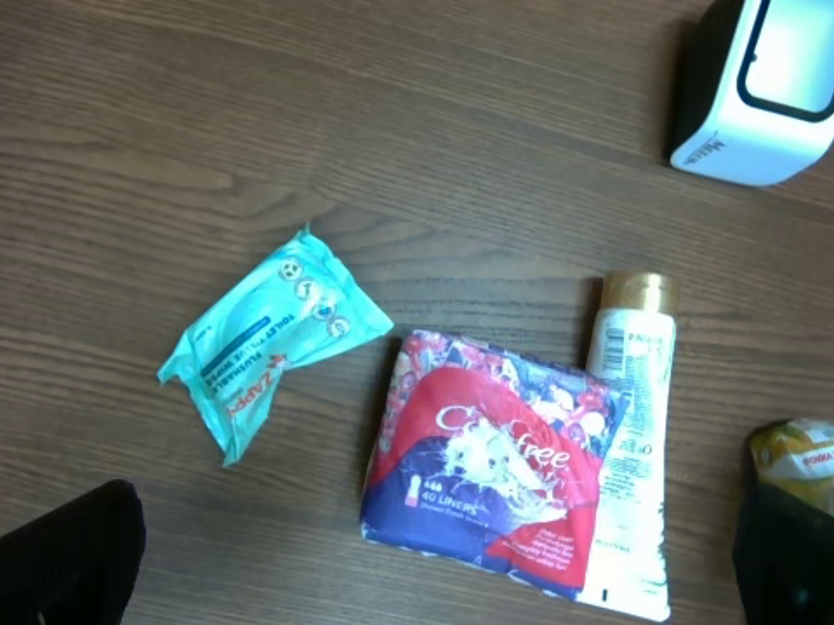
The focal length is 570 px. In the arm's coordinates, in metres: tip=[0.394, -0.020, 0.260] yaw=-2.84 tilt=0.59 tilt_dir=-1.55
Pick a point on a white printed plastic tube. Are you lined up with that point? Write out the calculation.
White printed plastic tube: pixel (636, 327)
Where the gripper would land: (346, 411)
Offset right in the image ~ 0.170 m
Offset up in the image ~ 0.054 m
Image right, in the arm's axes = (cos(yaw), sin(yaw)) = (cos(-2.84), sin(-2.84)) = (-0.955, -0.297)
Image up, in the arm's axes = (-sin(yaw), cos(yaw)) = (0.297, -0.955)
Move = offset right * image right + offset up * image up = 0.170 * (-0.955, -0.297) + 0.054 * (0.297, -0.955) = (-0.146, -0.102) m
Goal = tip + move = (0.394, -0.020) + (-0.146, -0.102) = (0.248, -0.122) m
Length of the move = sqrt((-0.146)**2 + (-0.102)**2) = 0.178 m
Lined up (within 0.02 m)? 0.178 >= 0.02, so no
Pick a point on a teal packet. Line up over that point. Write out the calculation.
Teal packet: pixel (296, 315)
Where the gripper would land: (346, 411)
Offset right in the image ~ -0.031 m
Offset up in the image ~ 0.058 m
Image right, in the arm's axes = (cos(yaw), sin(yaw)) = (cos(-2.84), sin(-2.84)) = (-0.955, -0.297)
Image up, in the arm's axes = (-sin(yaw), cos(yaw)) = (0.297, -0.955)
Move = offset right * image right + offset up * image up = -0.031 * (-0.955, -0.297) + 0.058 * (0.297, -0.955) = (0.047, -0.046) m
Goal = tip + move = (0.394, -0.020) + (0.047, -0.046) = (0.441, -0.066) m
Length of the move = sqrt(0.047**2 + (-0.046)**2) = 0.066 m
Lined up already (within 0.02 m)? 0.066 >= 0.02, so no
